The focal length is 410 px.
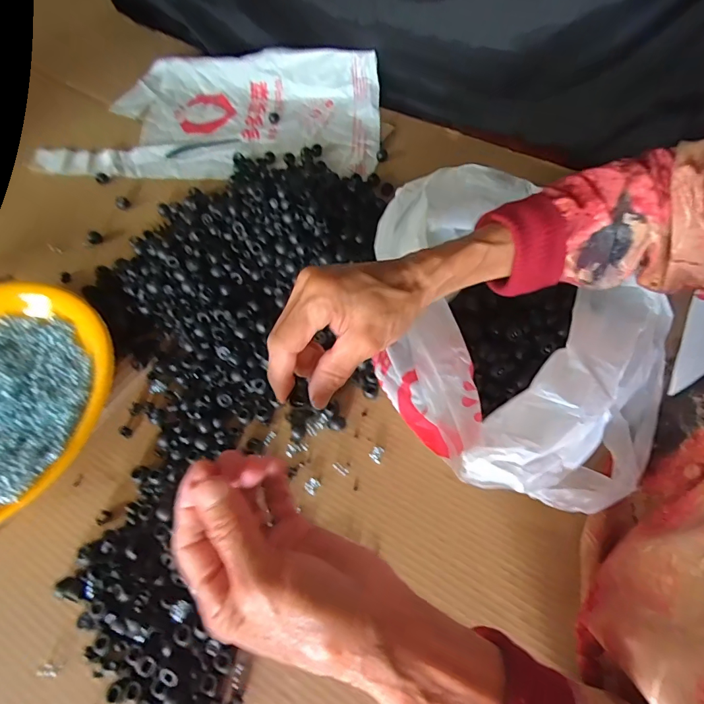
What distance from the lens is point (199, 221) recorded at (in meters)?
0.447

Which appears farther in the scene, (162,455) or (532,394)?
(162,455)

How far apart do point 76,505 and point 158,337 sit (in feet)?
0.551

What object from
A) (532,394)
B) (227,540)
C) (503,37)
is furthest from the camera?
(503,37)

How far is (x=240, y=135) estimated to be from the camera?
23.06 inches

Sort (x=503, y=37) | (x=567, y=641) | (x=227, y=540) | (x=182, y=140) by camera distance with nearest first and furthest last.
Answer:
(x=227, y=540), (x=567, y=641), (x=503, y=37), (x=182, y=140)

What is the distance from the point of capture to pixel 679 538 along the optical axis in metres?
0.239

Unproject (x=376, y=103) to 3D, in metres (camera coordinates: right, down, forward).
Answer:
(0.035, -0.361, 0.596)

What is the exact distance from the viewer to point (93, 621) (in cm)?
30.5

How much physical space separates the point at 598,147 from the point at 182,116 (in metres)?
0.565

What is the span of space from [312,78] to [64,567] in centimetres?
66.3

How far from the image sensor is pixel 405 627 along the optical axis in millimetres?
191

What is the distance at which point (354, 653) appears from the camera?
176 mm

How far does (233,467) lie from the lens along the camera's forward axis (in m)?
0.220

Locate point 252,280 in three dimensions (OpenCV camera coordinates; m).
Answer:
(-0.105, -0.075, 0.433)

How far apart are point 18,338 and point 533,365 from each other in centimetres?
49.1

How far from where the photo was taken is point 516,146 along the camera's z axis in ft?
1.859

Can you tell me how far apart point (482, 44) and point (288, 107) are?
27.9cm

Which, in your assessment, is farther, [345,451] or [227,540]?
[345,451]

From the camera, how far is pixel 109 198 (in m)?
0.522

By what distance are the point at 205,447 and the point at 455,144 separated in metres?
0.537

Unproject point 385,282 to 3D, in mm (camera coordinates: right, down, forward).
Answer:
(20, -42, 248)

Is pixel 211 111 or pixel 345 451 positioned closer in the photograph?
pixel 345 451
